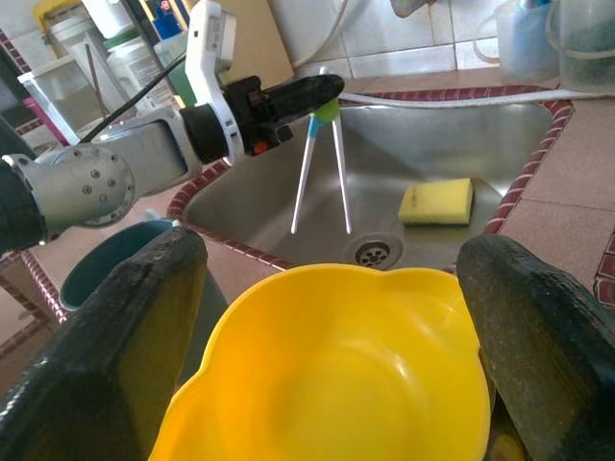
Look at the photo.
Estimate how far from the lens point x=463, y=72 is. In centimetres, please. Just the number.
53.0
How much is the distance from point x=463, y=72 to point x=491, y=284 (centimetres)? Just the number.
52.9
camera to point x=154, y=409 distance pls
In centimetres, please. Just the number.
7.0
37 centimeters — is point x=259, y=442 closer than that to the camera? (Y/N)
Y
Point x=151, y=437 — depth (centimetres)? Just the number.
7.0
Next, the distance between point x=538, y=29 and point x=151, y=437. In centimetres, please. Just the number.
49.4
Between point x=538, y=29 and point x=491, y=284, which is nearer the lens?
point x=491, y=284
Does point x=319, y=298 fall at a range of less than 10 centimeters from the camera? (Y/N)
N
